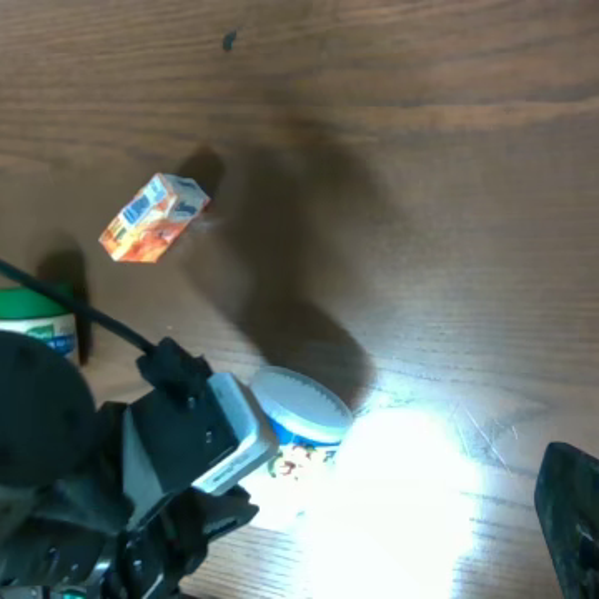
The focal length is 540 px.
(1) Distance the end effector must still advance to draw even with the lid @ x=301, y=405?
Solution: 9.1 in.
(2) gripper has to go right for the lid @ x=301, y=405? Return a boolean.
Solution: True
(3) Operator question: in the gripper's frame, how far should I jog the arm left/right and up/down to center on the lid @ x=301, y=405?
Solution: Right by 1.2 in; down by 5.8 in.
